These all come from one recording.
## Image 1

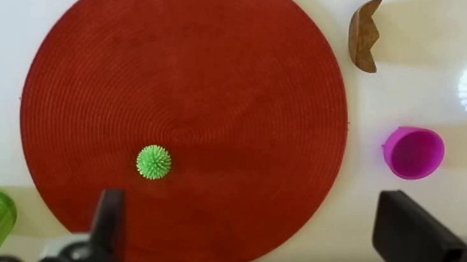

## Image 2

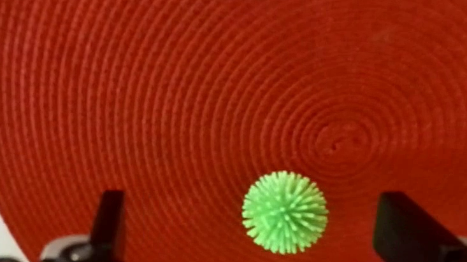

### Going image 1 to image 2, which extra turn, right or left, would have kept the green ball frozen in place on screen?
right

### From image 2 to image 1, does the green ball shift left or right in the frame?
left

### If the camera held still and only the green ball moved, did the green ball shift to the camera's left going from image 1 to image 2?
no

